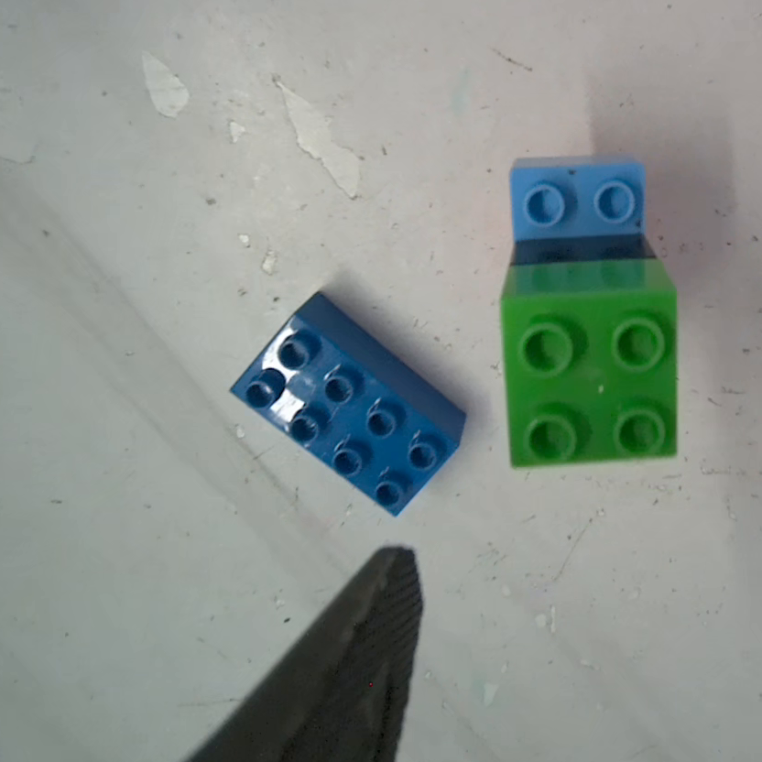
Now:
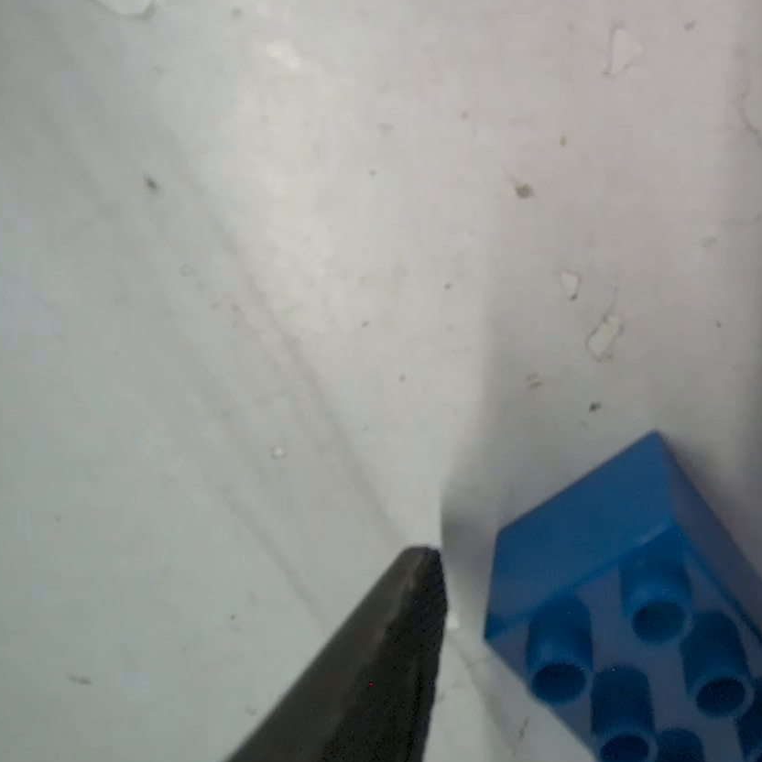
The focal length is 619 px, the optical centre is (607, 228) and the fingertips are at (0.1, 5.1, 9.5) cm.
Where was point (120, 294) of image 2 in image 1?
[40, 287]
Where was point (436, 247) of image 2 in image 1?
[178, 235]
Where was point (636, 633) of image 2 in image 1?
[286, 366]
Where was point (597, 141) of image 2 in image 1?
[236, 172]
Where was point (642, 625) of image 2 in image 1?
[286, 362]
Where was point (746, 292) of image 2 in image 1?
[329, 227]
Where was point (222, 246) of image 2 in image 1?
[82, 255]
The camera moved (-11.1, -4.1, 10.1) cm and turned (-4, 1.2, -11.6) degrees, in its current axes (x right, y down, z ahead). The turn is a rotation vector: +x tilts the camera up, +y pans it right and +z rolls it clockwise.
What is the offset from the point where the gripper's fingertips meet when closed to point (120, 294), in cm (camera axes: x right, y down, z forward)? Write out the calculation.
In image 1: (40, 287)
Lens distortion: small
Corrected for the turn = (40, 287) rotated by (4, -1.2, 11.6) degrees = (19, 126)
Disparity in y = 126 - 294 = -168 px
Pixels from centre = 126 - 228 = -102 px
Depth = (focal length × move down - pixels from centre × move ahead) / disparity = (619 × (-4.1) - (-102) × 10.1) / (-168) = (-2537.9 - (-1030.2)) / (-168) = -1507.7 / (-168) = 9.0 cm
Right of the camera = (x - centre x) × depth / focal length = (120 - 607) × 9.0 / 619 = -7.1 cm
Down from the camera = (y - centre y) × depth / focal length = (294 - 228) × 9.0 / 619 = 1.0 cm
From the fingertips = (right, down, depth) - fingertips = (-7.1, 1.0, 9.0) - (0.1, 5.1, 9.5) = (-7.2, -4.1, -0.5) cm
Would closing now pinch that exact spot? no
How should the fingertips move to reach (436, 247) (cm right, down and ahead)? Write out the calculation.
In image 1: (178, 235)
Lens distortion: small
Corrected for the turn = (178, 235) rotated by (4, -1.2, 11.6) degrees = (168, 102)
Disparity in x = 168 - 436 = -268 px
Pixels from centre = 168 - 607 = -439 px
Depth = (focal length × move right - pixels from centre × move ahead) / disparity = (619 × (-11.1) - (-439) × 10.1) / (-268) = (-6870.9 - (-4433.9)) / (-268) = -2437 / (-268) = 9.1 cm
Right of the camera = (x - centre x) × depth / focal length = (436 - 607) × 9.1 / 619 = -2.5 cm
Down from the camera = (y - centre y) × depth / focal length = (247 - 228) × 9.1 / 619 = 0.3 cm
From the fingertips = (right, down, depth) - fingertips = (-2.5, 0.3, 9.1) - (0.1, 5.1, 9.5) = (-2.6, -4.8, -0.4) cm
Would closing now pinch that exact spot? no
